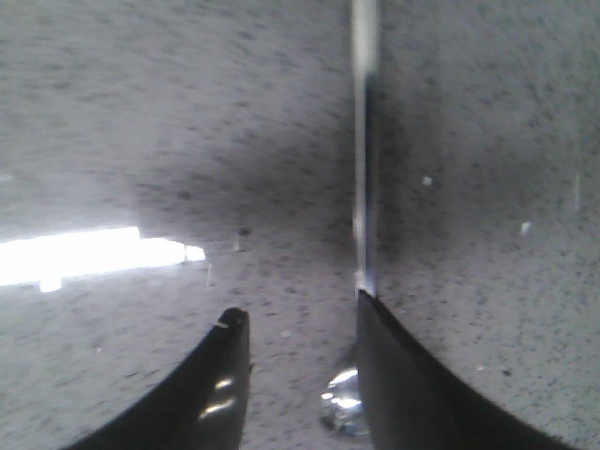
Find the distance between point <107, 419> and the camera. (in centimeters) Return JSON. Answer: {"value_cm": 18.7}
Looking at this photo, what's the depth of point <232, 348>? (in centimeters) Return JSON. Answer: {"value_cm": 9.1}
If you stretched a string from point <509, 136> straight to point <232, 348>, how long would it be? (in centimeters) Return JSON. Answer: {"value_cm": 14.6}
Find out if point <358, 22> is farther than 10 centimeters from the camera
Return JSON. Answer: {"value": true}
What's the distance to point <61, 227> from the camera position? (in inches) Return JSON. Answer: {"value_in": 6.8}
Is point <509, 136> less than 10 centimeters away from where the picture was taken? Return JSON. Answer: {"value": false}
